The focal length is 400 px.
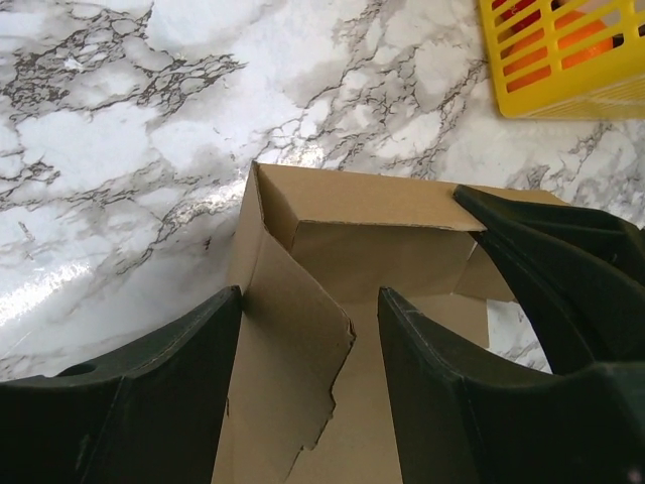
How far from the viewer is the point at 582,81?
0.276 metres

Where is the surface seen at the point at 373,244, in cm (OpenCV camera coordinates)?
(3.0, -0.1, 24.4)

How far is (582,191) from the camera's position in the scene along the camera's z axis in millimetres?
410

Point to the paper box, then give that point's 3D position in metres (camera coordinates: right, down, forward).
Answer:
(383, 216), at (0.025, -0.013, 0.167)

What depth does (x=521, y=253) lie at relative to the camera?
0.585ft

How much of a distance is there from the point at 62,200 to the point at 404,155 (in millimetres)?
222

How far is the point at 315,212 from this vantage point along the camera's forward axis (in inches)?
5.99

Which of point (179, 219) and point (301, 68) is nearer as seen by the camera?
point (179, 219)

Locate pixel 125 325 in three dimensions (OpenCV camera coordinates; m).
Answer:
(-0.102, 0.040, 0.201)

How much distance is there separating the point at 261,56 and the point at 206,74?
4.0cm

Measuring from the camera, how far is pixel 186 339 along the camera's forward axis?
9.3cm

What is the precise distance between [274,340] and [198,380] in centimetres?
4.9

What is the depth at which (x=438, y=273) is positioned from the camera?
28.7 cm

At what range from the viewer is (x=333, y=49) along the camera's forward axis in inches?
10.88

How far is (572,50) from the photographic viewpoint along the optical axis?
0.909ft

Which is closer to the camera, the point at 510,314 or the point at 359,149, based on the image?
the point at 359,149

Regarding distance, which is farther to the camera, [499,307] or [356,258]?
[499,307]

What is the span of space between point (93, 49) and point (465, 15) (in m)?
0.301
